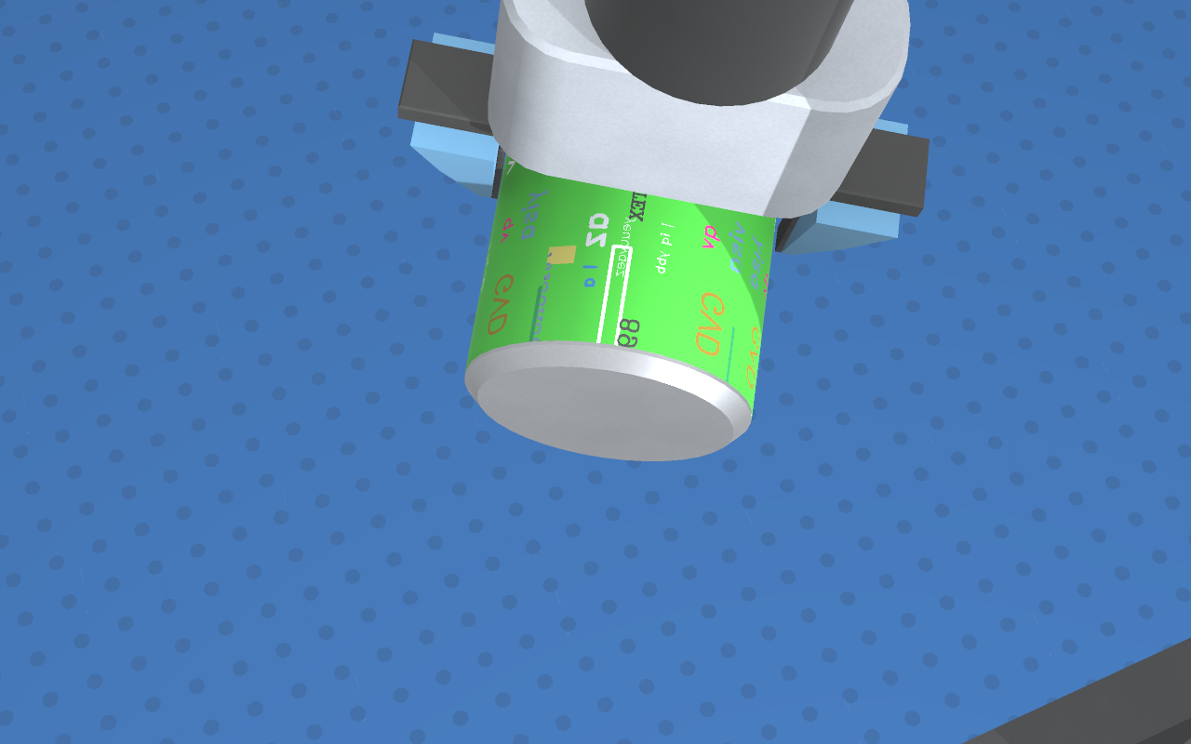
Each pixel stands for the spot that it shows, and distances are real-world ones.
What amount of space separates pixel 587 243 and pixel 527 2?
0.263 ft

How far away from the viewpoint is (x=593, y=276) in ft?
1.318

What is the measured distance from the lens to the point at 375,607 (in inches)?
56.29

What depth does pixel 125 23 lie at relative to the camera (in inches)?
67.00

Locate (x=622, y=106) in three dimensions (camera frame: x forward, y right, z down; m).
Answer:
(0.351, 0.006, -0.056)

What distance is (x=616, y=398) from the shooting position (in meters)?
0.414

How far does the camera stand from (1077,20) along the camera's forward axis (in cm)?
172.0

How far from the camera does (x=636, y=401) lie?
1.356 feet

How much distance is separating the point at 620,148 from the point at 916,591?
1134 millimetres

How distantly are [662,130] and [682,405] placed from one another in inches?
3.17

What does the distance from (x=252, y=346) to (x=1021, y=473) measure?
0.705 meters

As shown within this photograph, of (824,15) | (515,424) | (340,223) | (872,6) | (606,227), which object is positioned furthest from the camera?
(340,223)

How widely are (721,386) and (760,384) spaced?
3.709 feet

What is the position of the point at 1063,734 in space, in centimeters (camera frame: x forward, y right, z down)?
(47.3, 13.2, 10.2)

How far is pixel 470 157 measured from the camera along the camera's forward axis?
393 millimetres

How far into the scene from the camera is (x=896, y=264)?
62.51 inches

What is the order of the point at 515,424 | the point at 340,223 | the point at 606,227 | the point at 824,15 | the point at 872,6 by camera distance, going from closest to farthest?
1. the point at 824,15
2. the point at 872,6
3. the point at 606,227
4. the point at 515,424
5. the point at 340,223

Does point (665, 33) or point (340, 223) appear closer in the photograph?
point (665, 33)

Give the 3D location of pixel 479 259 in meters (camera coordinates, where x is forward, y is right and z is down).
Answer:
(1.584, -0.109, -0.106)

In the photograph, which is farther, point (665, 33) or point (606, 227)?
point (606, 227)

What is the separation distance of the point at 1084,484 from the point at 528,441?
1.625 feet

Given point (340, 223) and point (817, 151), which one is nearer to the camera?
point (817, 151)

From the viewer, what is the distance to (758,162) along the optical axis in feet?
1.194
